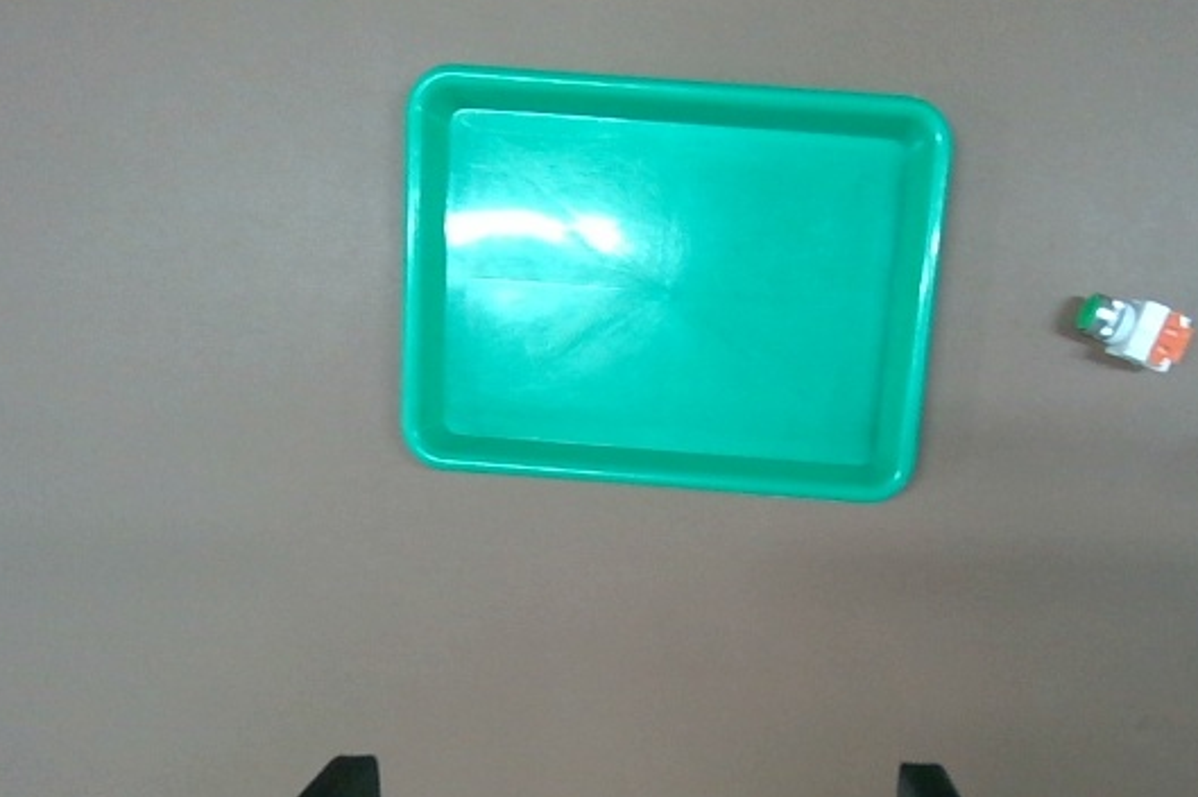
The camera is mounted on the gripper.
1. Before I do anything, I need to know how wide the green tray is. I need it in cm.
Probably around 33.6 centimeters.
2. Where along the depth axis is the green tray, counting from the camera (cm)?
Roughly 57.9 centimeters.
